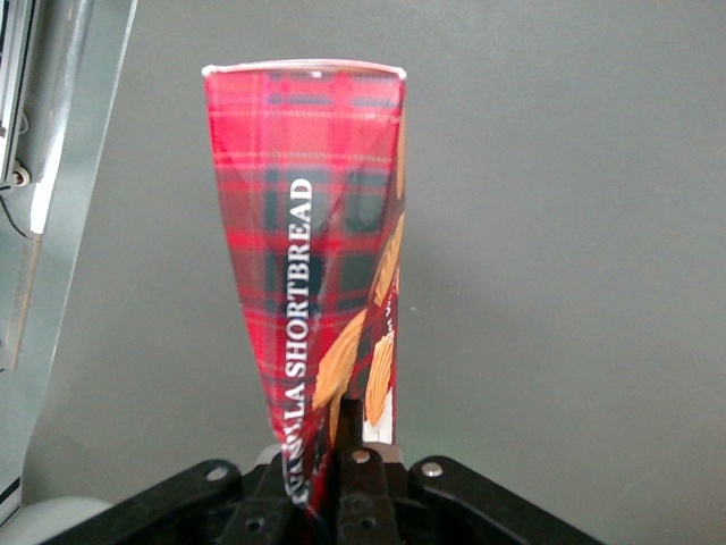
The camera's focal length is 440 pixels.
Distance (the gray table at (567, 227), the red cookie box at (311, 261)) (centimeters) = 44.0
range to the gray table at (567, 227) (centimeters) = 46.7
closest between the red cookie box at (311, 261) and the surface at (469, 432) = red cookie box at (311, 261)
